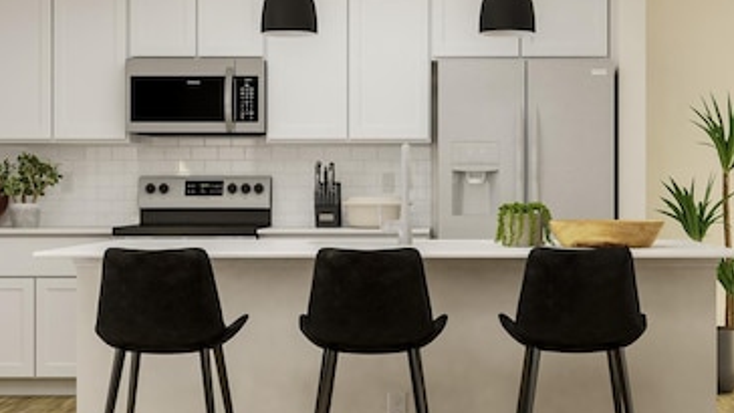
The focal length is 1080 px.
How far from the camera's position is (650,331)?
13.9 feet

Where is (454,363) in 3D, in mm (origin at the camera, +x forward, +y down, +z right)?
(4280, 621, 347)

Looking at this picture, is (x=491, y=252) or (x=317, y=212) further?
(x=317, y=212)

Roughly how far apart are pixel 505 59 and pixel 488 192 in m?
0.78

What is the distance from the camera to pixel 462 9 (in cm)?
635

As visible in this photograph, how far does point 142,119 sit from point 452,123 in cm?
184

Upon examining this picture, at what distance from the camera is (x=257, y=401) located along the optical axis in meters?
4.33

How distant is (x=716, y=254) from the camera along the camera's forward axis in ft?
13.0

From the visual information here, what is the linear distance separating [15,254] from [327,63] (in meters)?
2.11

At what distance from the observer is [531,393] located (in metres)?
3.77

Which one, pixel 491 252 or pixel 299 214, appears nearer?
pixel 491 252

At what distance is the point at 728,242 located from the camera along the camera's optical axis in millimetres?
6249

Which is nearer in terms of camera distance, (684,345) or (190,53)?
(684,345)

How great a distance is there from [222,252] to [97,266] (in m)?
0.59

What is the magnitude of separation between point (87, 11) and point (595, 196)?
10.5ft

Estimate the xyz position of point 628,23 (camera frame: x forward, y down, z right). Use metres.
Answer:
(6.08, -1.05, 1.49)

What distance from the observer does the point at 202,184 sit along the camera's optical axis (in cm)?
691

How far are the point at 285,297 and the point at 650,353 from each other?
1.46 meters

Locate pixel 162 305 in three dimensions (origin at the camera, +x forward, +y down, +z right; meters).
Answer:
(3.69, 0.33, -0.68)

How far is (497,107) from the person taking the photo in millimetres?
6192

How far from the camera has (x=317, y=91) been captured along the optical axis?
6515 millimetres
